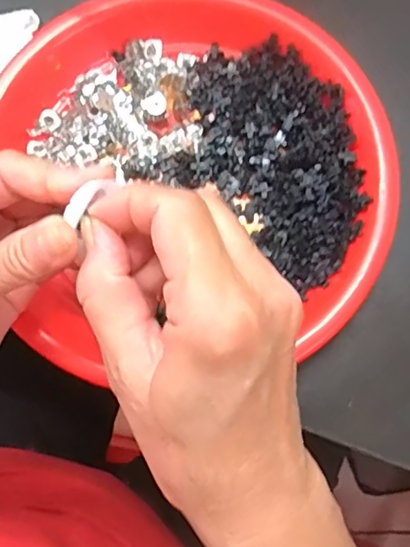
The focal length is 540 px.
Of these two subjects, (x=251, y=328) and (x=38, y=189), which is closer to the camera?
(x=251, y=328)

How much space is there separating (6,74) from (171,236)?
0.667 ft

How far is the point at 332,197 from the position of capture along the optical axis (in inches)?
11.68

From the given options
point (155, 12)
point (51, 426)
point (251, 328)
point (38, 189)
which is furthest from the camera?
point (51, 426)

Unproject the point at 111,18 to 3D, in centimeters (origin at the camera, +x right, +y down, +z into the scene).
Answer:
(-5.6, -15.3, 32.1)

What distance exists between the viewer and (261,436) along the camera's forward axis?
7.02 inches

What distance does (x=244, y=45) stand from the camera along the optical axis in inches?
12.78

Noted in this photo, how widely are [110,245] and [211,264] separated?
4.8 cm

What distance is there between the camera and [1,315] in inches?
9.45

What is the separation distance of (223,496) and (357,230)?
166 mm

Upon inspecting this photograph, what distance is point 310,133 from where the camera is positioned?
1.015 ft

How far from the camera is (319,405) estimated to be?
11.54 inches

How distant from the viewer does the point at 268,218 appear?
0.993 ft

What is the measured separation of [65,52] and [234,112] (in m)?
0.11

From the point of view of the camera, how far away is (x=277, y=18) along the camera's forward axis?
31.4cm

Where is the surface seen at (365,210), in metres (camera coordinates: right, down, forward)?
(0.087, -0.034, 0.292)

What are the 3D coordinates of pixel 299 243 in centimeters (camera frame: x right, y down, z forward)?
(5.2, -1.7, 29.5)

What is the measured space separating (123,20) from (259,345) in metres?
0.24

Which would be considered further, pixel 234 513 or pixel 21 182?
pixel 21 182

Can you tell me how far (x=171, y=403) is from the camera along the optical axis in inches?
6.69

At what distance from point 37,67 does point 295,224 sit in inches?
6.90

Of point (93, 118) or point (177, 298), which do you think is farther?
point (93, 118)

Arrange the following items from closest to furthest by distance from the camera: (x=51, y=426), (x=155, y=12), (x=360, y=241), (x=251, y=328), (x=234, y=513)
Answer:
(x=251, y=328)
(x=234, y=513)
(x=360, y=241)
(x=155, y=12)
(x=51, y=426)
